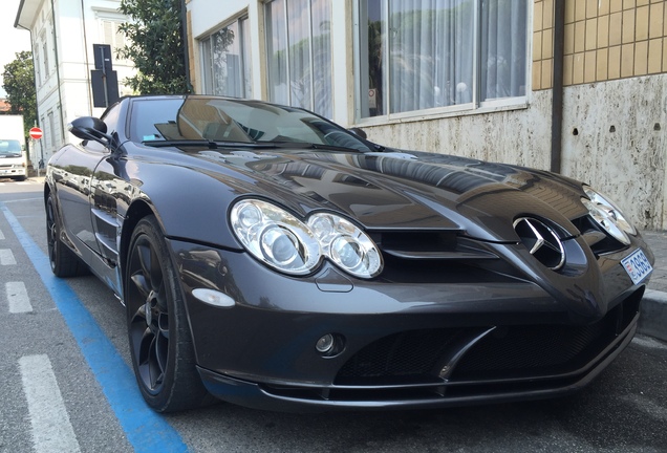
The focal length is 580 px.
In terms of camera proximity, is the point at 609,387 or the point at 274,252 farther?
the point at 609,387

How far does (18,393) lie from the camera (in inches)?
94.5

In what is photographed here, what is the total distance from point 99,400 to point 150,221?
2.58 feet

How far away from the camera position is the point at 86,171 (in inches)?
130

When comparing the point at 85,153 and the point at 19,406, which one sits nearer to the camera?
the point at 19,406

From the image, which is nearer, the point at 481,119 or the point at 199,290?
the point at 199,290

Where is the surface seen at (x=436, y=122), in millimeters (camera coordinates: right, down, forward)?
(1273, -1286, 7105)

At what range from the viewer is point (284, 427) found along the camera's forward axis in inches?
80.1

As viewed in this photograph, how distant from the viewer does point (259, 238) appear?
5.71 ft

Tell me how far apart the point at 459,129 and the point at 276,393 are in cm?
555

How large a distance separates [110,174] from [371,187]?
4.75 feet

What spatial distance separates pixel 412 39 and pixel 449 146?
176 centimetres

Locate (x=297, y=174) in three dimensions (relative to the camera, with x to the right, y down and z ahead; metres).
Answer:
(-0.13, -0.19, 2.14)

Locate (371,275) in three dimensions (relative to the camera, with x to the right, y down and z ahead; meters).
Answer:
(0.11, 0.14, 1.68)

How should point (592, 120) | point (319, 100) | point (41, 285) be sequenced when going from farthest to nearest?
point (319, 100) > point (592, 120) > point (41, 285)

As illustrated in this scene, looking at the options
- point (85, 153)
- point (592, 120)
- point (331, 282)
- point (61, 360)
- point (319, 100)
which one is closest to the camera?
point (331, 282)

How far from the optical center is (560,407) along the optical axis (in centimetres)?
218

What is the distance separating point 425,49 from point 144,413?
645 cm

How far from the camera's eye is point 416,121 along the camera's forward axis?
24.4ft

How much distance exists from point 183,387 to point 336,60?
25.0ft

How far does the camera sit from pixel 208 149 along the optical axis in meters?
2.75

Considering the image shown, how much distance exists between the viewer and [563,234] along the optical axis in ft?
6.63

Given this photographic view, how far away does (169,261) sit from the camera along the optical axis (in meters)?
1.98
